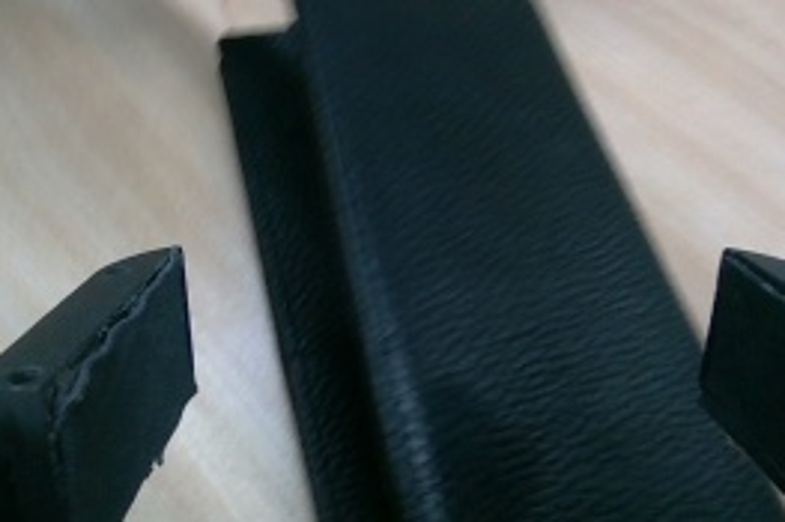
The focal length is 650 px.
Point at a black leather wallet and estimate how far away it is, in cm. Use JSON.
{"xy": [529, 469], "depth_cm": 11.9}
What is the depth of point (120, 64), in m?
0.180
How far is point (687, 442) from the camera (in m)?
0.117
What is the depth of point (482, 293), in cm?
13.1
